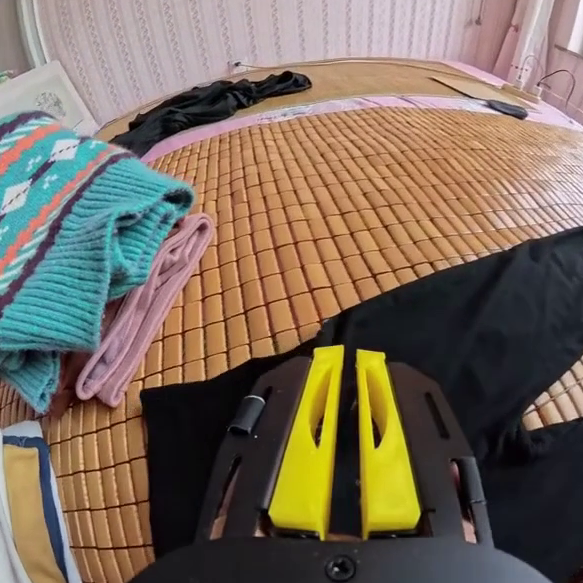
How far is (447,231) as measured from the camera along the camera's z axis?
14.28 inches

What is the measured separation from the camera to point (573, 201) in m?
0.391

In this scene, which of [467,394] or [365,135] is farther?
[365,135]

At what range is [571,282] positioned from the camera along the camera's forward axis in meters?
0.267

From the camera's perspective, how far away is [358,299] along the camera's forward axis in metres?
0.307

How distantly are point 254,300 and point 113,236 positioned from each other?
6.52 inches

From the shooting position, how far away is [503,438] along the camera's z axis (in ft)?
0.561

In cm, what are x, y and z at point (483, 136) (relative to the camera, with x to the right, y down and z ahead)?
(45.6, -42.8, 56.7)

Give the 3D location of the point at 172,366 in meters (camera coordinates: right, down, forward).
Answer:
(-0.133, 0.076, 0.294)

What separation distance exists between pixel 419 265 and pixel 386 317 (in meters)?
0.103

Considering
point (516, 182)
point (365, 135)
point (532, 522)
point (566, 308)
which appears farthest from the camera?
point (365, 135)

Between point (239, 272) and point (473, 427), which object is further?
point (239, 272)

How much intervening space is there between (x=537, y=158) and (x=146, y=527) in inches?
39.09

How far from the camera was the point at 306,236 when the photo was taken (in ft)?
1.257

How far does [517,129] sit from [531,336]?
80.0 centimetres

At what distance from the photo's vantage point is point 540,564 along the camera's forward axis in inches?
3.79

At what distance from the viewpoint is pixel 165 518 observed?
18.8cm

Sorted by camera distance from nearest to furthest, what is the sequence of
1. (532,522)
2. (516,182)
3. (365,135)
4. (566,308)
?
1. (532,522)
2. (566,308)
3. (516,182)
4. (365,135)

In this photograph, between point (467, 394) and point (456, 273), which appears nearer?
point (467, 394)

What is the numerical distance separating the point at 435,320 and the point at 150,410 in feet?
0.983

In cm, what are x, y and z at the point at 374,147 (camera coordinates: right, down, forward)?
(15.6, -30.4, 53.7)

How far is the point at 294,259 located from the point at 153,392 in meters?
0.221

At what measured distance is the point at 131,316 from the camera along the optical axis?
32.7cm
